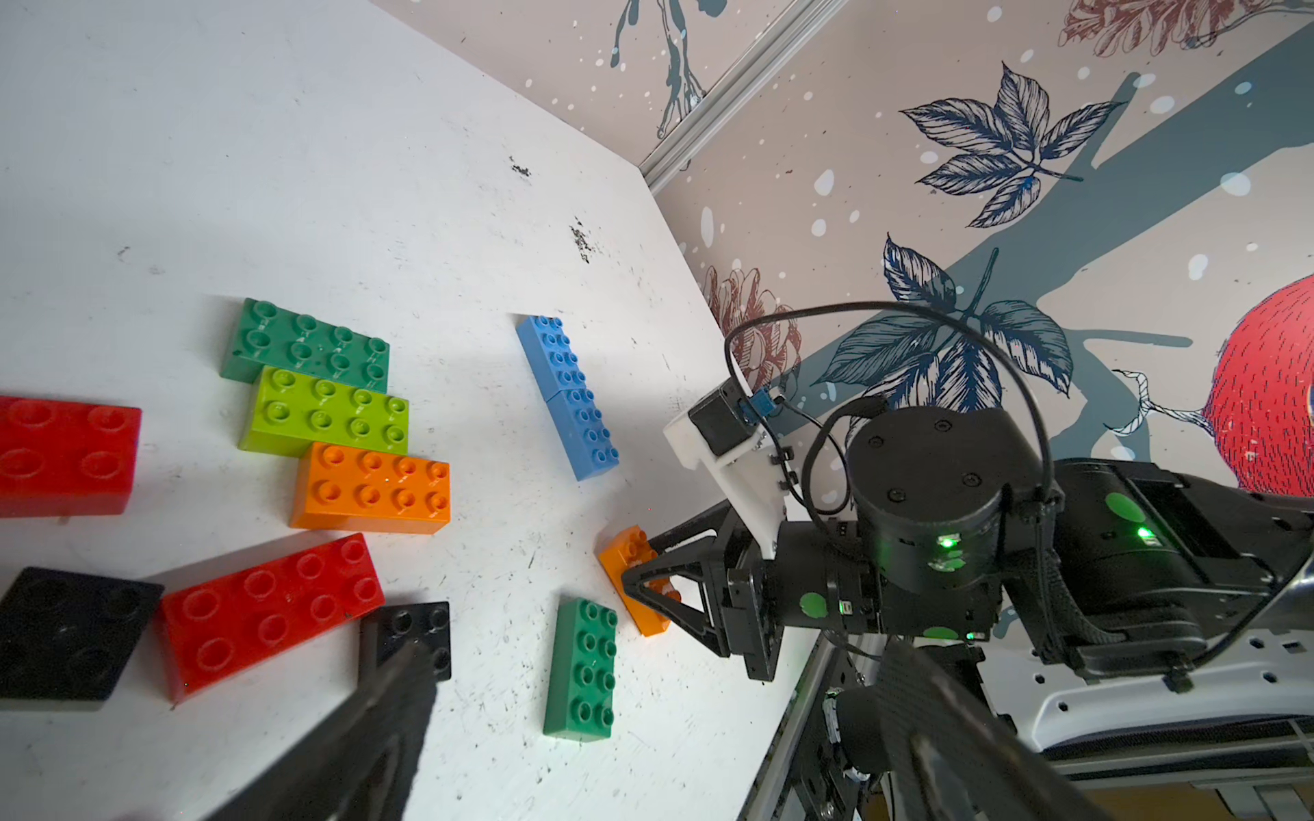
How wide should I open the fingers to get around the red brick, in cm? Leave out the unit.
3.1

From this vantage point, how far off is the red brick, in cm? Leave out the unit.
17.0

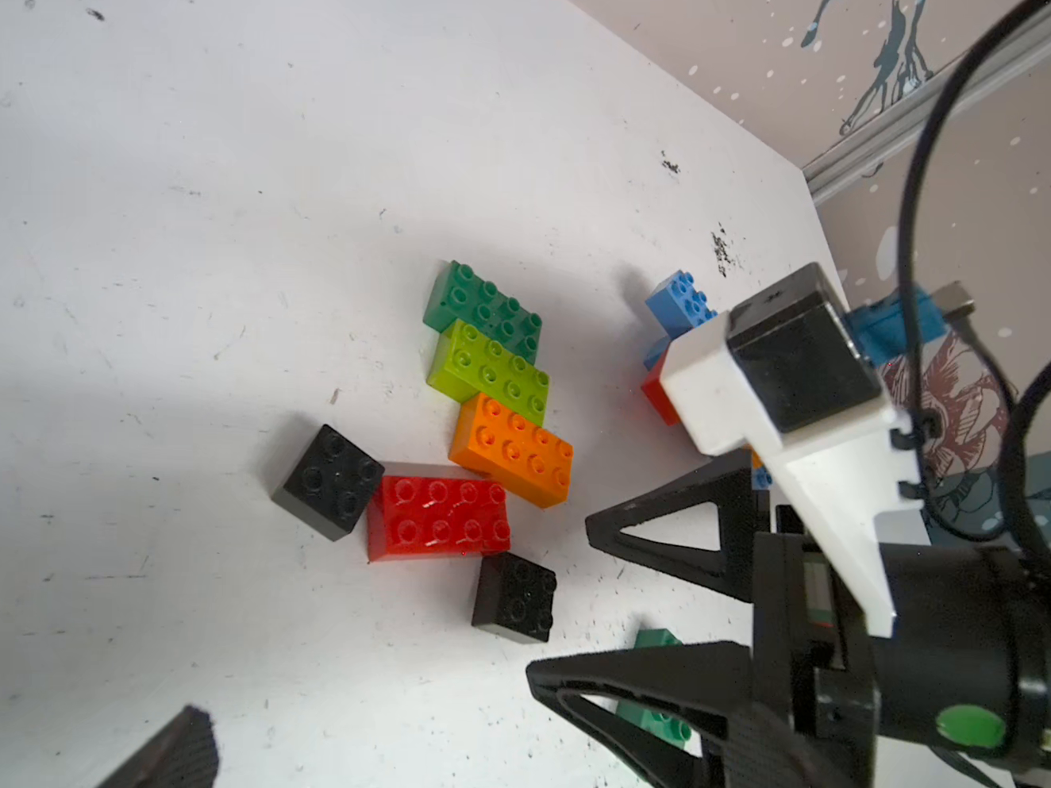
How wide should I open the fingers to get around the black brick at (x=327, y=480), in cm? Leave out the unit.
3.1

From this vantage point, how far off is the black brick at (x=327, y=480), in cm? Leave out the unit.
21.1

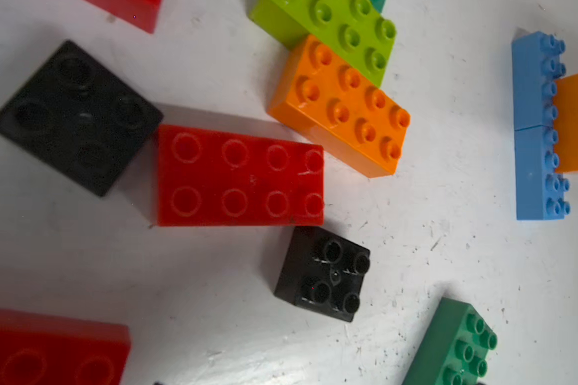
From this vantage point, how far off is the dark green brick at (x=446, y=367), in cm? Leave out the unit.
18.1

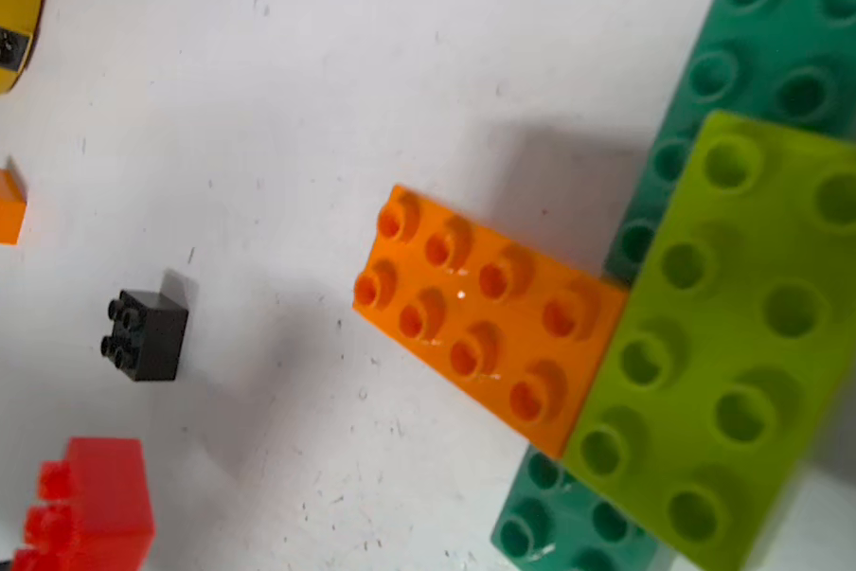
From this vantage point, how far off is the lime brick at (x=751, y=333), in cm? Leave out the unit.
9.8

